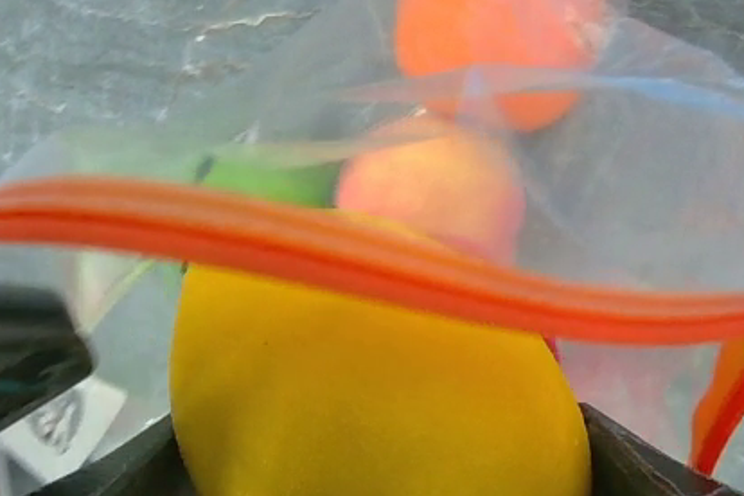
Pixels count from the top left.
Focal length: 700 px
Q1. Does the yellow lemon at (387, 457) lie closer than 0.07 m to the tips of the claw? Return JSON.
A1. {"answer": true}

